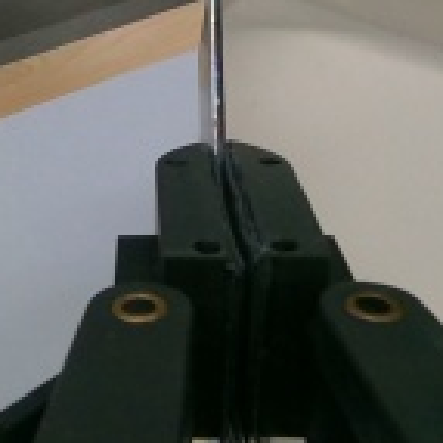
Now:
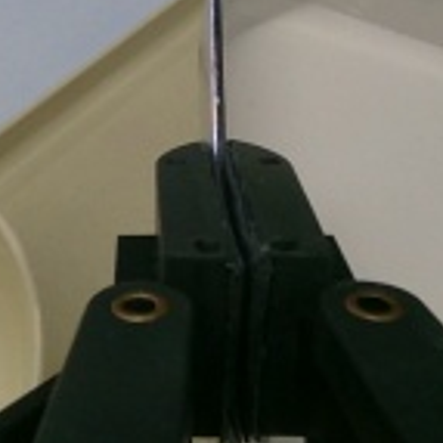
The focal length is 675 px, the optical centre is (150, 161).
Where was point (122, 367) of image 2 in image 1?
on the gripper
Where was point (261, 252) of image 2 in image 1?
on the gripper
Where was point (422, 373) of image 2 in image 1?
on the gripper
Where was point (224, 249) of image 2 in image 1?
on the gripper
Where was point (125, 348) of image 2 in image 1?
on the gripper
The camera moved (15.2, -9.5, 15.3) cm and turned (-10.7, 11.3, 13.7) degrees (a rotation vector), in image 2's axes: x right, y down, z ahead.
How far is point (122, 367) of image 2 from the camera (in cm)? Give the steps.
Match in image 1: it moves with the camera, so can't triangulate
Depth ~ 6.2 cm
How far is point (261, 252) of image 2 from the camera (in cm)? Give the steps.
Match in image 1: it moves with the camera, so can't triangulate
Depth ~ 7.8 cm
